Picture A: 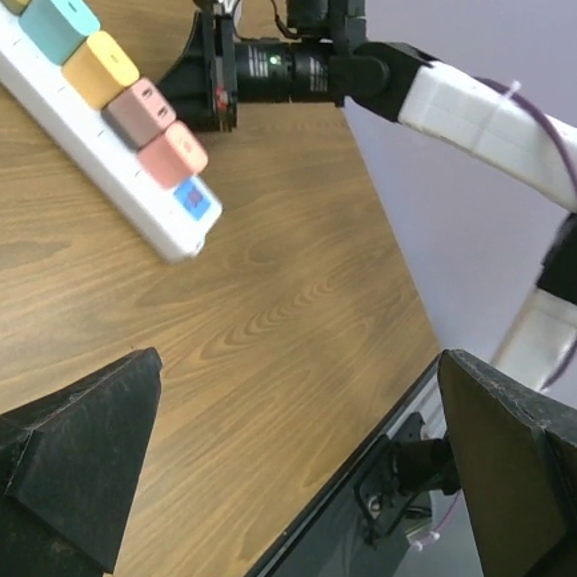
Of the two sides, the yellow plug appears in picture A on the left.
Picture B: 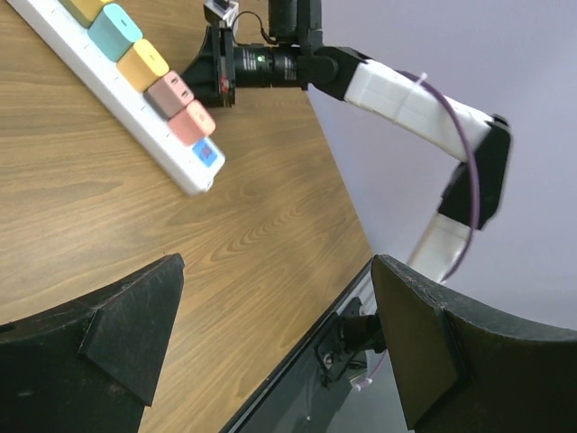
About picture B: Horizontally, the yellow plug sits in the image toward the left.
